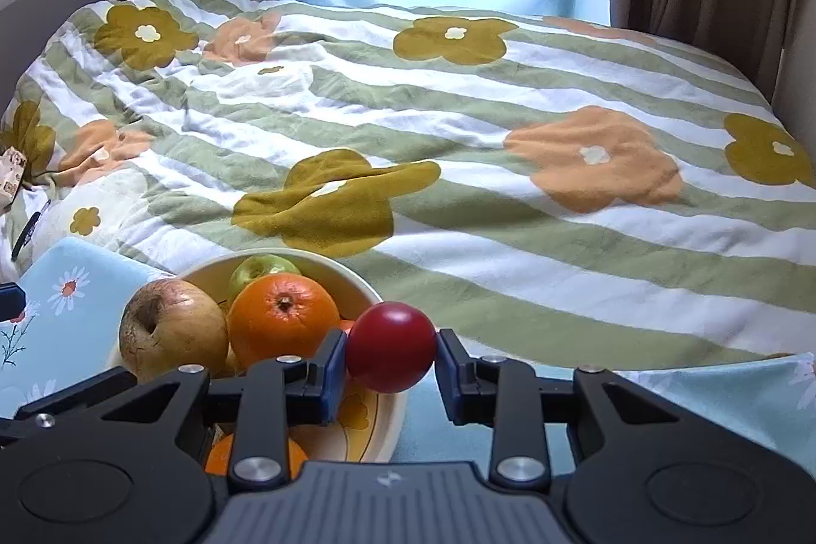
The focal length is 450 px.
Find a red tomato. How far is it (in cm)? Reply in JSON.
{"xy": [390, 350], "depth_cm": 13.2}
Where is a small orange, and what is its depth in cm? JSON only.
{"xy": [283, 312], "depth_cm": 20.9}
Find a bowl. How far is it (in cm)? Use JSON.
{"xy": [363, 434], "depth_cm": 23.4}
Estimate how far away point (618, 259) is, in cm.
51.0
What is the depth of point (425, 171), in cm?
63.1
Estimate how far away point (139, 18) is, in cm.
106.8
